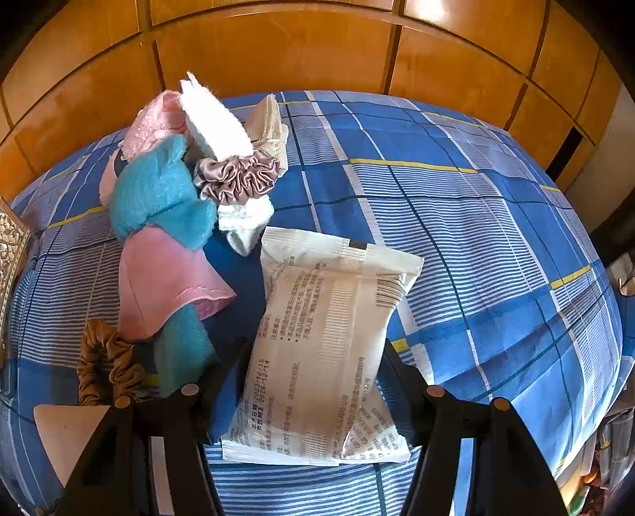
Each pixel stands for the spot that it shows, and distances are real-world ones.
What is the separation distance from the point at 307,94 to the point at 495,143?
1.074ft

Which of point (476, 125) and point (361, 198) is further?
point (476, 125)

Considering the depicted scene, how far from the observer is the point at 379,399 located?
83 mm

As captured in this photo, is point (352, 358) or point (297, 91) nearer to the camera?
point (352, 358)

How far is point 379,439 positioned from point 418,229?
5.64 inches

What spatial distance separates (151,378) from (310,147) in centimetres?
22.6

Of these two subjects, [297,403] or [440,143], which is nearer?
[297,403]

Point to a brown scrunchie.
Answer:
(107,365)

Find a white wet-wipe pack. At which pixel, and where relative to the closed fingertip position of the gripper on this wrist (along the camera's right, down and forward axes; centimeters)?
(322, 349), offset (0.2, -1.0, -4.2)

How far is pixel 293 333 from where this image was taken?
0.300ft

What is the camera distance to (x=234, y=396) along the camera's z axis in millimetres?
80

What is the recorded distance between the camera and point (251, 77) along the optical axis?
0.286 metres

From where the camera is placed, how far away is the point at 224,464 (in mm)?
86

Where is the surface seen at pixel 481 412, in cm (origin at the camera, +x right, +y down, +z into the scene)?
(5.9, 4.7, 6.0)

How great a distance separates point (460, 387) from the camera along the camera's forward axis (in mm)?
109

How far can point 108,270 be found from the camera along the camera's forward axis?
13.6cm

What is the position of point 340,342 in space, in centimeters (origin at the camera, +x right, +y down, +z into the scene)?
(1.0, 2.4, 8.8)

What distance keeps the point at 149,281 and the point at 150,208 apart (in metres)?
0.039

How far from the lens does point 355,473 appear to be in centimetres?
8.6

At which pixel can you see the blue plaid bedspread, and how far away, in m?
(457, 206), 0.185 m

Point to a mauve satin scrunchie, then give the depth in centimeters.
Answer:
[234, 175], 11.5 centimeters
